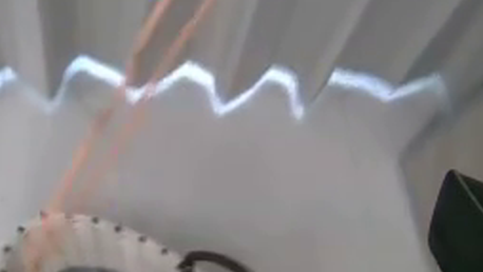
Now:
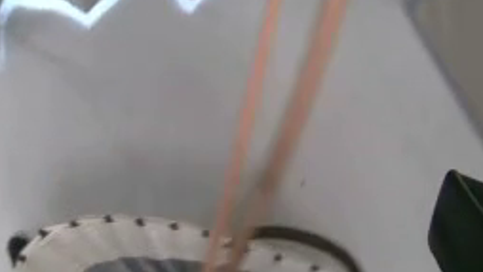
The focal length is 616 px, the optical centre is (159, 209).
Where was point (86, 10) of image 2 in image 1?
[135, 89]
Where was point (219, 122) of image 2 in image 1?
[217, 208]
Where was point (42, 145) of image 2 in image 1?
[66, 181]
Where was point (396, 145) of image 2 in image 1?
[361, 271]
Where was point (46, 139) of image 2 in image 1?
[71, 178]
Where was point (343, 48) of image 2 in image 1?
[338, 180]
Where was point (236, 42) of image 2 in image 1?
[251, 149]
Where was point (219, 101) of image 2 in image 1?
[222, 191]
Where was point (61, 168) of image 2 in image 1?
[75, 204]
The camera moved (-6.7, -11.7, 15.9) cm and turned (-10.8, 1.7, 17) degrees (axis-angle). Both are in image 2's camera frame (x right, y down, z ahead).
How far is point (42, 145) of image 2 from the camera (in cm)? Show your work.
In image 1: (66, 181)
Lens distortion: small
Without the rotation = (66, 181) rotated by (10.8, -1.7, -17) degrees = (23, 96)
Shift in y = 96 − 145 = -49 px
Pixels from centre = 96 − 209 = -113 px
Depth = (focal length × move down − pixels from centre × move ahead) / shift = (616 × (-11.7) − (-113) × 15.9) / (-49) = (-7207.2 − (-1796.7)) / (-49) = -5410.5 / (-49) = 110.4 cm
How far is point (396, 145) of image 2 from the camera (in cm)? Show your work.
In image 1: (361, 271)
Lens distortion: small
Without the rotation = (361, 271) rotated by (10.8, -1.7, -17) degrees = (335, 97)
Shift in x = 335 − 396 = -61 px
Pixels from centre = 335 − 159 = 176 px
Depth = (focal length × move right − pixels from centre × move ahead) / shift = (616 × (-6.7) − 176 × 15.9) / (-61) = (-4127.2 − 2798.4) / (-61) = -6925.6 / (-61) = 113.5 cm
